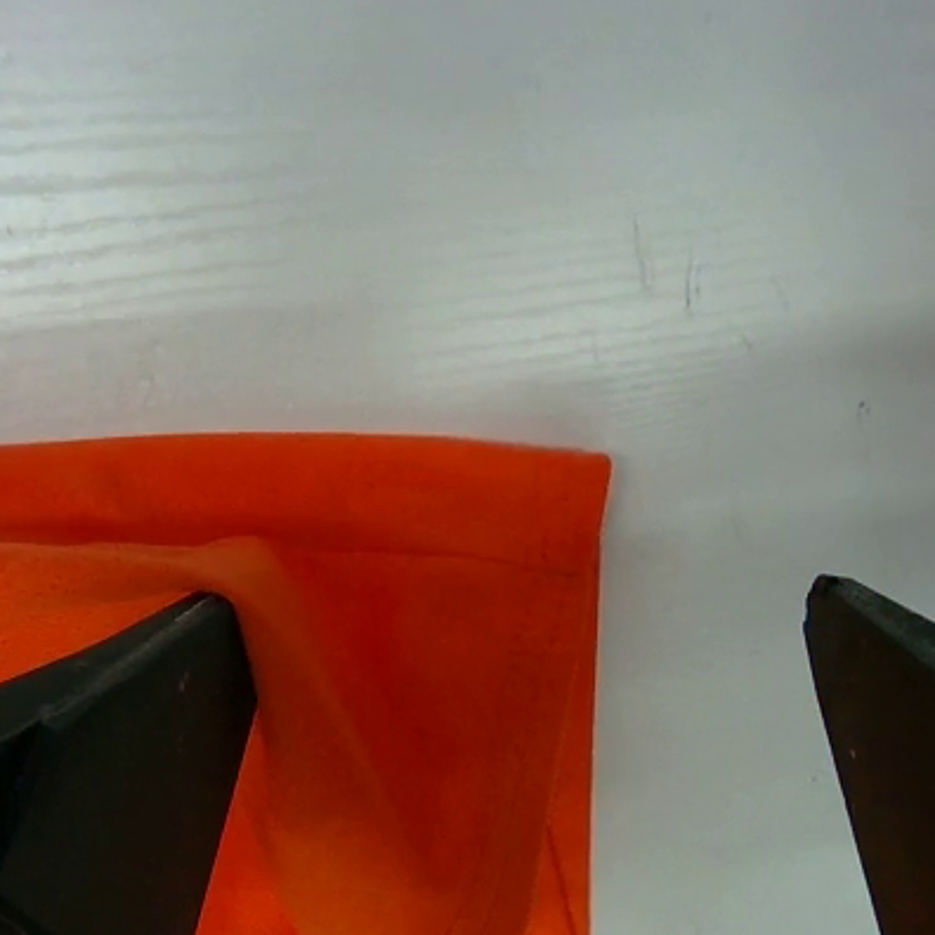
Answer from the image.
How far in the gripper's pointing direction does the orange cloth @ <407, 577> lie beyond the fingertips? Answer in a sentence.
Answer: The approach depth from the fingertips to the orange cloth @ <407, 577> is about 23 mm.
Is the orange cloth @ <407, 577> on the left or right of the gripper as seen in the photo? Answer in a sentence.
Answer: For alignment with the orange cloth @ <407, 577>, the direction of travel is left.
